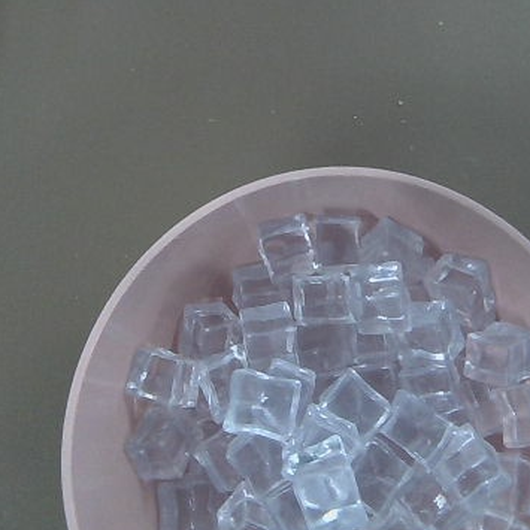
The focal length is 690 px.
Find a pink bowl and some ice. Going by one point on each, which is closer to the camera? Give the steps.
Pink bowl: pixel (109, 509), depth ≈ 25.8 cm
Ice: pixel (500, 351), depth ≈ 28.7 cm
Depths: 25.8 < 28.7
Closer to the camera: pink bowl
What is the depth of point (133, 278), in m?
0.25
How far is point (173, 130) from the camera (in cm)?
35.6
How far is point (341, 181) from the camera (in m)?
0.27
